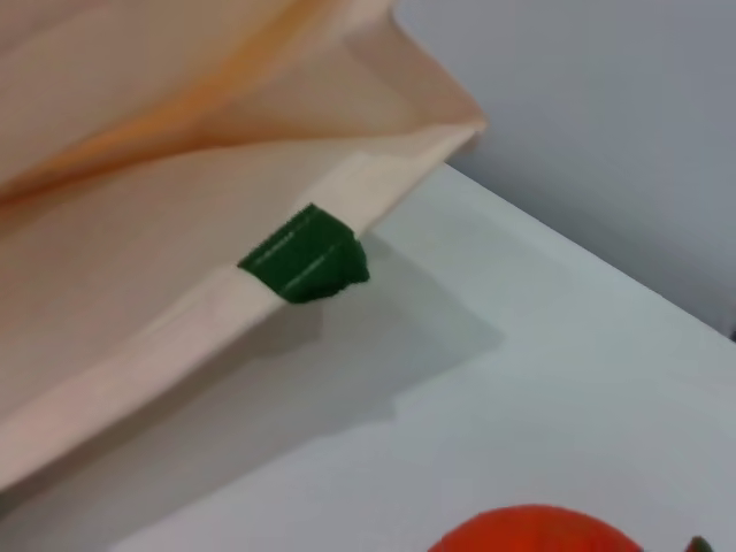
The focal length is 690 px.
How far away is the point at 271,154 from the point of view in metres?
0.313

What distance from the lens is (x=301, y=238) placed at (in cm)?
26.9

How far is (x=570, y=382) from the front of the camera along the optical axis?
0.300 m

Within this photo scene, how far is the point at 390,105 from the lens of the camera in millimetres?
293

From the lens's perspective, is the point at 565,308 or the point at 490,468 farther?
the point at 565,308

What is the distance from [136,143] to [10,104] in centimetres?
6.8

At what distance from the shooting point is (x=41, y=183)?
0.316m

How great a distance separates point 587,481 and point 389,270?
0.145 meters

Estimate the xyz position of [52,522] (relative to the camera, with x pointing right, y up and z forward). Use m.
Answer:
(-0.110, -0.083, 0.239)

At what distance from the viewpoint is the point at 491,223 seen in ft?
1.300

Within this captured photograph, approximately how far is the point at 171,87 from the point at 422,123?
0.355 feet

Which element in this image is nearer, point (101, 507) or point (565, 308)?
point (101, 507)

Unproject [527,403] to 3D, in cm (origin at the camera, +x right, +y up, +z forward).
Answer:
(6.3, -5.2, 29.0)

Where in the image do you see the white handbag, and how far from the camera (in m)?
[139, 311], 0.266 m

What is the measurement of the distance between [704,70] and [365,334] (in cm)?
20.8

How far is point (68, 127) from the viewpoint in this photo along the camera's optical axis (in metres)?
0.286

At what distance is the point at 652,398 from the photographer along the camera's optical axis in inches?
11.60

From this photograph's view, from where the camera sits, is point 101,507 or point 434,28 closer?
point 101,507
